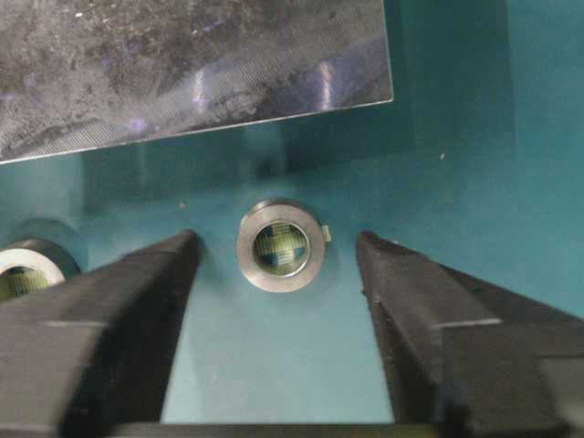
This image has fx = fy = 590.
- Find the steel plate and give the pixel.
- x=183, y=64
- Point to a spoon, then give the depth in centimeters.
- I can't find the spoon in this picture.
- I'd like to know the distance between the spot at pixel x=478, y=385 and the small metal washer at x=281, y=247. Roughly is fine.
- 10 cm
